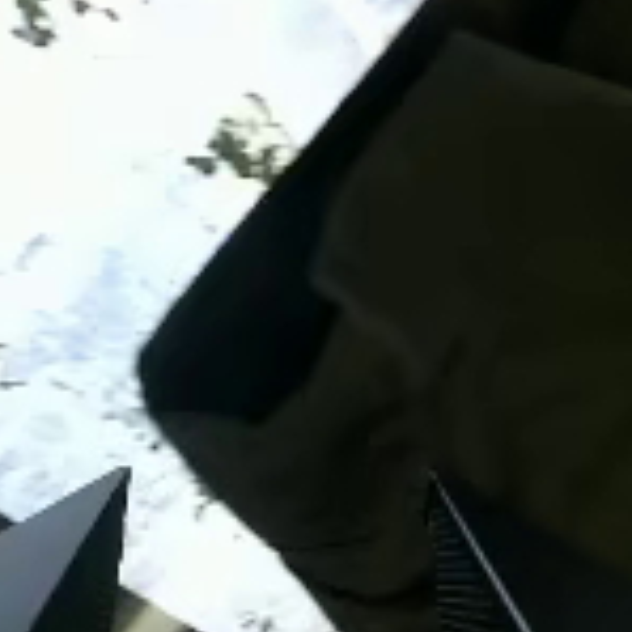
Question: Tell me: the spot at (375, 36) or the spot at (142, 27), which is nearer the camera?
Answer: The spot at (142, 27) is in front.

Question: What depth would a depth sensor at the camera report for the spot at (273, 120), in cm?
Answer: It's 26.4 centimeters away.

Question: how far the spot at (197, 129) from the spot at (188, 282)
In cm, please.
Answer: Estimated: 3.9 centimeters.

Question: Report the depth value at the spot at (197, 129). In cm, please.
Answer: Approximately 25.1 centimeters.

Question: Give me the depth of the spot at (303, 591). In cm, please.
Answer: The depth is 31.5 centimeters.

Question: How far apart are the spot at (10, 460) and the spot at (303, 591) in real space, point to point, in cm?
Answer: About 11.4 centimeters apart.

